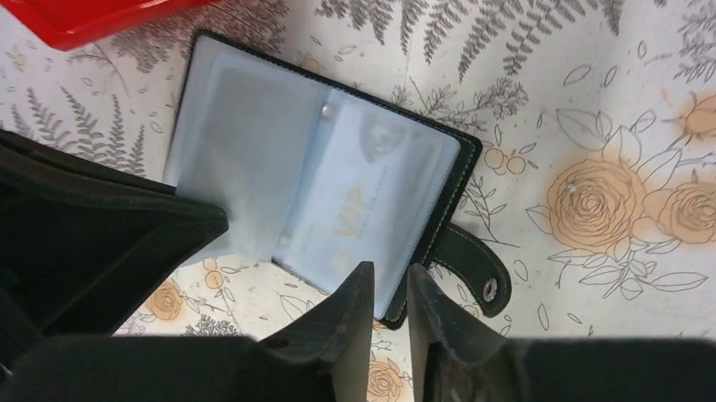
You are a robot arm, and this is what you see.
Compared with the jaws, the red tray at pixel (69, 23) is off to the left.
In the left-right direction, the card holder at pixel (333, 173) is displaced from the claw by 3 cm left.
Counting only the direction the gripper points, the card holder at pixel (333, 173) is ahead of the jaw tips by 7 cm.
